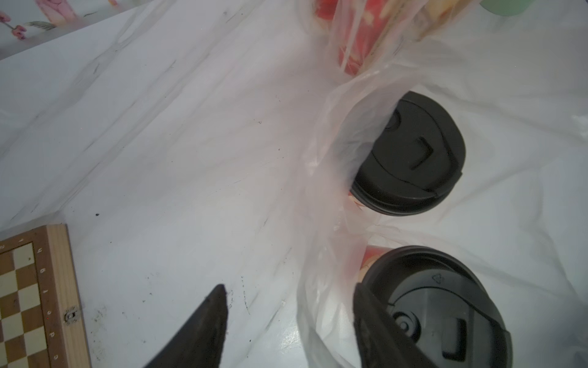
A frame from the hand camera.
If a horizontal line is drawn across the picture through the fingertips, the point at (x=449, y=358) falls below it.
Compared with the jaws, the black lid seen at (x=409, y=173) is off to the right.
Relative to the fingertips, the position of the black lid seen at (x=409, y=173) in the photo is higher.
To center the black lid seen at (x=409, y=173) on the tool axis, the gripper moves 7.7cm to the right and 3.1cm up.
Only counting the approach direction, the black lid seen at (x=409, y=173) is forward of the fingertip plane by 6.0cm.
